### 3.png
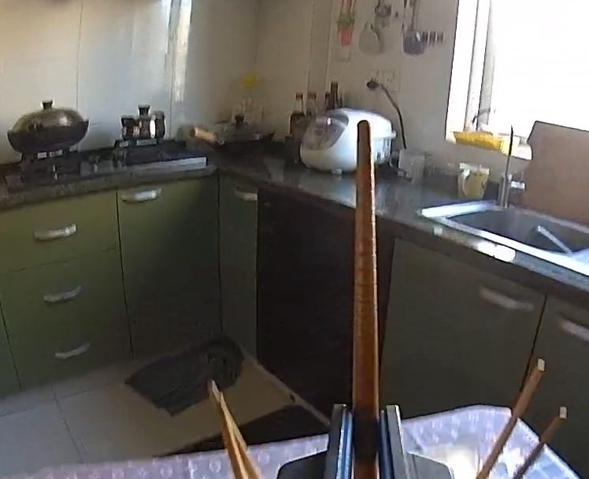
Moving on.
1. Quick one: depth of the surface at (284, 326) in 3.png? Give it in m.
1.61m.
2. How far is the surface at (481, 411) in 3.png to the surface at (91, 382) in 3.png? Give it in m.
1.62m.
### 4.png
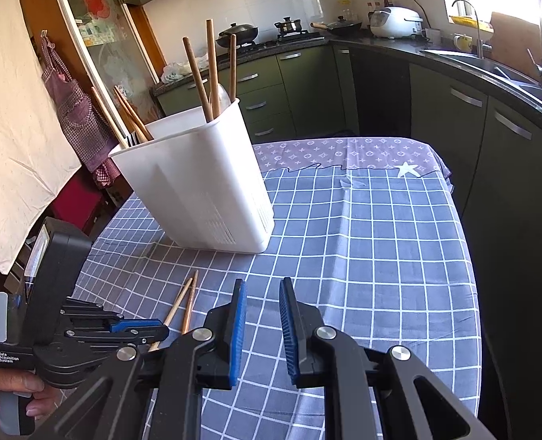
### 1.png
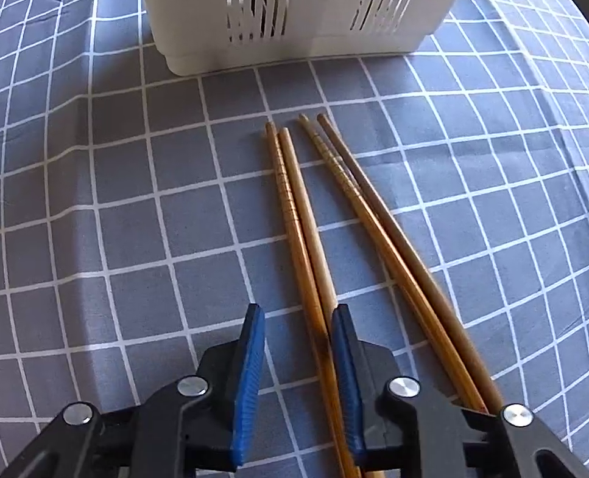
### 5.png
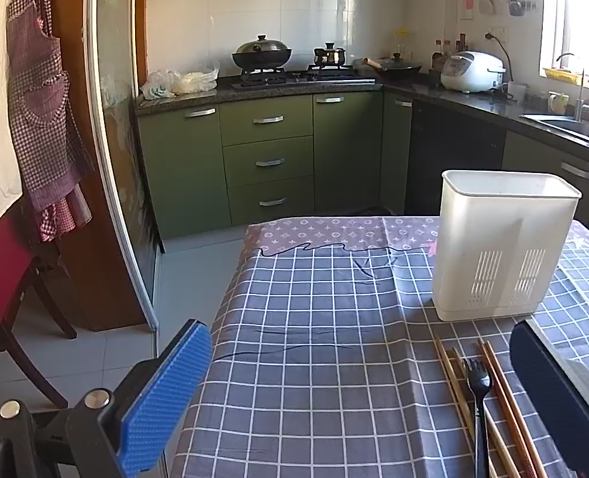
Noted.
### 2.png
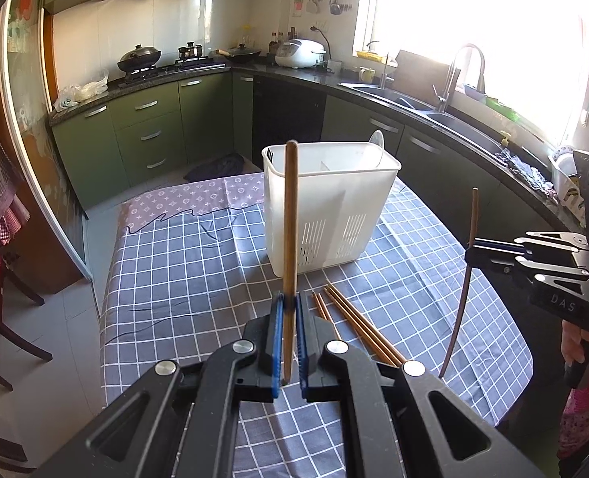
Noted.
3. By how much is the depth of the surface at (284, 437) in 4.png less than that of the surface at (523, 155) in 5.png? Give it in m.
0.85m.
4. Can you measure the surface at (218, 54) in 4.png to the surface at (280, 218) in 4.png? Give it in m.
2.04m.
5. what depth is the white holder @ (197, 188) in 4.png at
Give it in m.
0.21m.
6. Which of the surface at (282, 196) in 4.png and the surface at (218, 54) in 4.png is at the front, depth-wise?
The surface at (282, 196) in 4.png.
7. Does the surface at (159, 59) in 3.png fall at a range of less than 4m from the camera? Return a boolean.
True
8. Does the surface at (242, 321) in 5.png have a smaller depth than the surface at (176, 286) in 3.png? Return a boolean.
True
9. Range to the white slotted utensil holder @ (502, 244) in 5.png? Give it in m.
0.31m.
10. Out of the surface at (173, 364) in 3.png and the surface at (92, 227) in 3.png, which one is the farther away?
The surface at (173, 364) in 3.png.
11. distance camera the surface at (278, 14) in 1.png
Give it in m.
0.13m.
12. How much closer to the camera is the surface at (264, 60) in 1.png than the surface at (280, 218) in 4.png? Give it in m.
0.15m.
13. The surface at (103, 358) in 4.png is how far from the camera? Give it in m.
0.12m.
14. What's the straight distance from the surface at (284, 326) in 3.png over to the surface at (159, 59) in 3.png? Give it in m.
1.36m.
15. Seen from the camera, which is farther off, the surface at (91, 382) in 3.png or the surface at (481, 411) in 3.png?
The surface at (91, 382) in 3.png.
